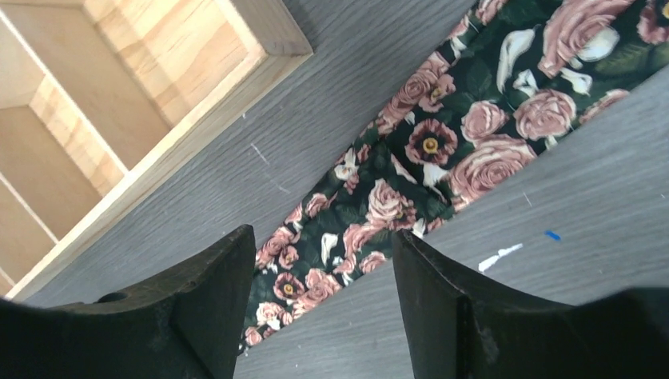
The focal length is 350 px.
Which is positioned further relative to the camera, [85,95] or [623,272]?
[85,95]

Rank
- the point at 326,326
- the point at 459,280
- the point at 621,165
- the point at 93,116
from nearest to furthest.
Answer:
1. the point at 459,280
2. the point at 621,165
3. the point at 93,116
4. the point at 326,326

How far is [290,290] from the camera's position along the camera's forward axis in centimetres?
24.4

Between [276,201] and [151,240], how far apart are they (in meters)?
0.134

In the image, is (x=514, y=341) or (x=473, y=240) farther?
(x=473, y=240)

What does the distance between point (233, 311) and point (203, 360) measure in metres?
0.029

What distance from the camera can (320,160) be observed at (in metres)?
0.201

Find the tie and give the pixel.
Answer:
[475, 117]

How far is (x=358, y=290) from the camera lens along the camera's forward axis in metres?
0.229

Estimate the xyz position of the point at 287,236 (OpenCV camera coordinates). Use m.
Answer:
(-0.031, 0.031, 0.228)

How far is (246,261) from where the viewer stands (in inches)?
5.29

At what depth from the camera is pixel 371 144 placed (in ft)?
0.599

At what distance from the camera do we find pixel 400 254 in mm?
136

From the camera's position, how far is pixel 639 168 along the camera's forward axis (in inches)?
5.86

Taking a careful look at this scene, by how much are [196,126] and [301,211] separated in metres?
0.081

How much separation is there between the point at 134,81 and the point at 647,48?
259 mm

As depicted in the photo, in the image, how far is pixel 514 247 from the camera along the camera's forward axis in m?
0.181

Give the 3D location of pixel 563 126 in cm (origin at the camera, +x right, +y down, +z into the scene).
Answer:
(9.8, -2.7, 14.8)
